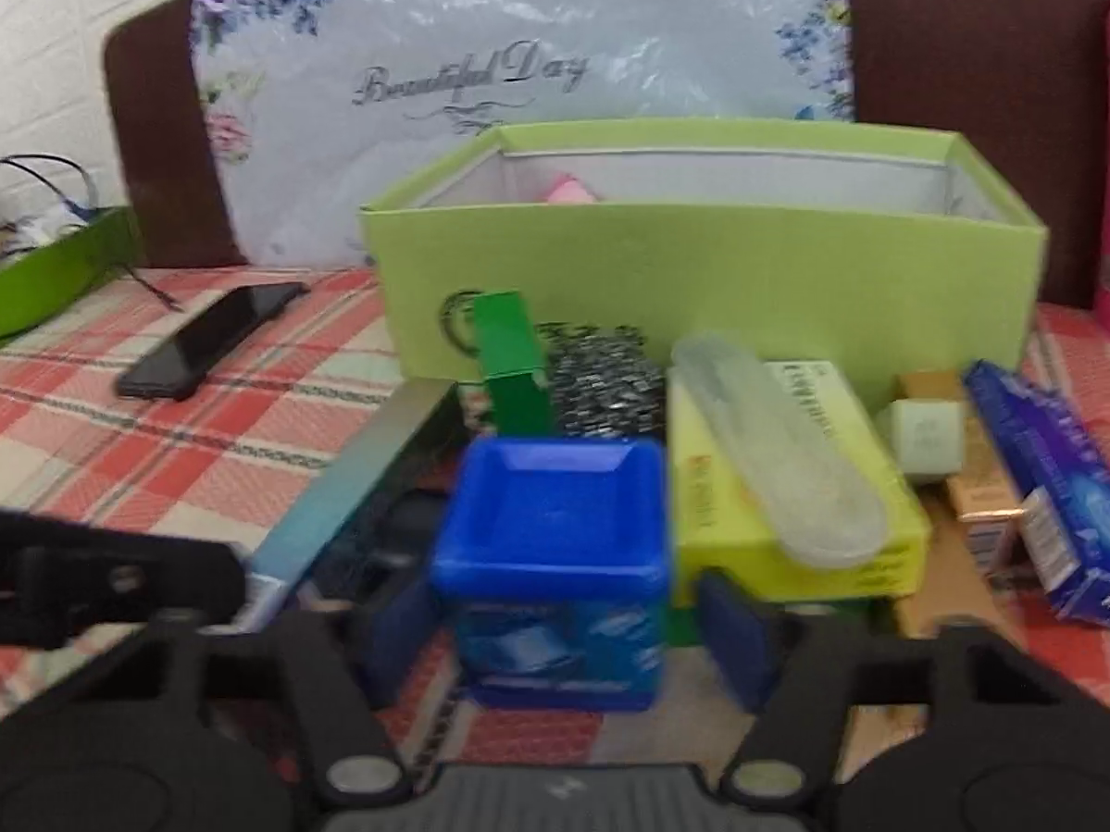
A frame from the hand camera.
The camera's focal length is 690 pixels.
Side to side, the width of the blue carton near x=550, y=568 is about five centimetres.
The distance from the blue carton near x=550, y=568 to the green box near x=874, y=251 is seventeen centimetres.
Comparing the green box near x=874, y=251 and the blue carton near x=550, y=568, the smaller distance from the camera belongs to the blue carton.
